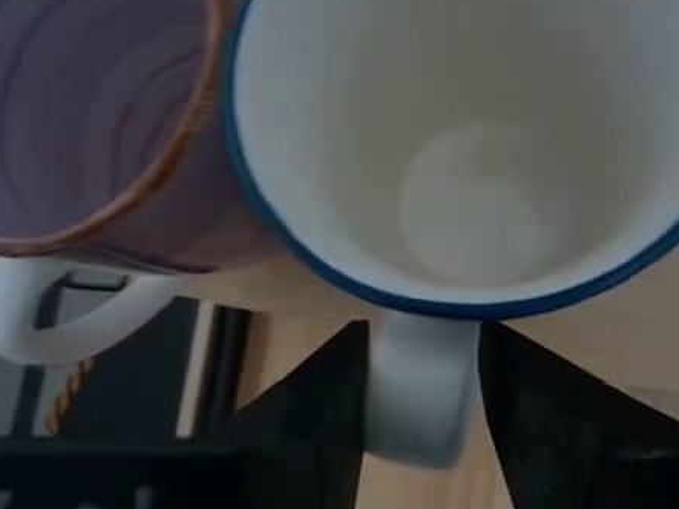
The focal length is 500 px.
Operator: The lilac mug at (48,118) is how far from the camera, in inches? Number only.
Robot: 6
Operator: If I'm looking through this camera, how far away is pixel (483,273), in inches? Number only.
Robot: 5
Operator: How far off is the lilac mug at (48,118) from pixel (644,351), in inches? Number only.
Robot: 7
